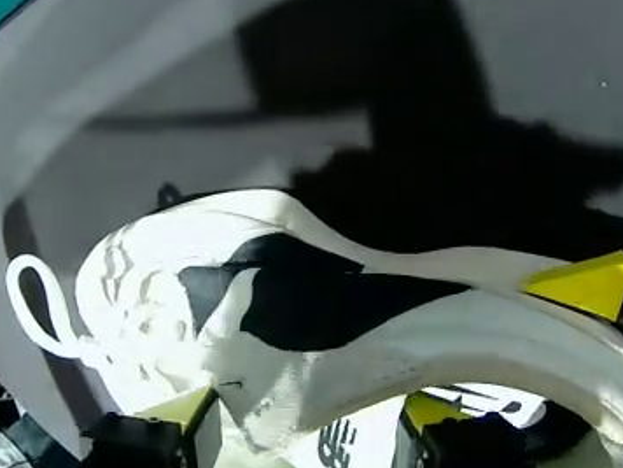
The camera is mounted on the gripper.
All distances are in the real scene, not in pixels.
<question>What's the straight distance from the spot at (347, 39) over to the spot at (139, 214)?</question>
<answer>about 16.7 centimetres</answer>
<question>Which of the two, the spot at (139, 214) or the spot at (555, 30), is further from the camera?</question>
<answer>the spot at (139, 214)</answer>
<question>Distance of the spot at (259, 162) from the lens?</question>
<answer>about 18.5 centimetres</answer>
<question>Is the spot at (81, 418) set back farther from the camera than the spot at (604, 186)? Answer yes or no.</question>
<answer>yes</answer>
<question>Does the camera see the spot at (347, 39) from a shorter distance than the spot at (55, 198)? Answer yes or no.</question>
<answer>yes</answer>
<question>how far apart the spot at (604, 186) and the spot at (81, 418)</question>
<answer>about 52.1 centimetres</answer>
